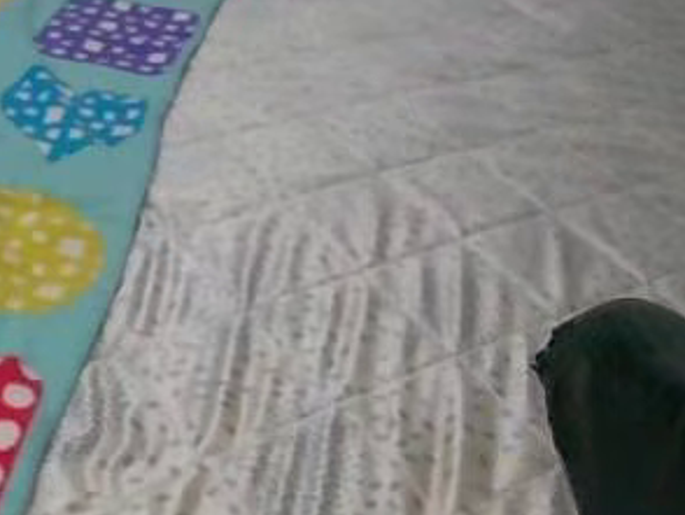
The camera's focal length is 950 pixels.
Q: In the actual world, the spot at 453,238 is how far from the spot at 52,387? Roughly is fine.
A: Around 0.34 meters
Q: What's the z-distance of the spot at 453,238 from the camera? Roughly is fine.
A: Around 0.75 meters
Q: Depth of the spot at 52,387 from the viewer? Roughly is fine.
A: Around 0.55 meters
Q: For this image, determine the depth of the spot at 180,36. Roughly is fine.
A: Around 0.91 meters
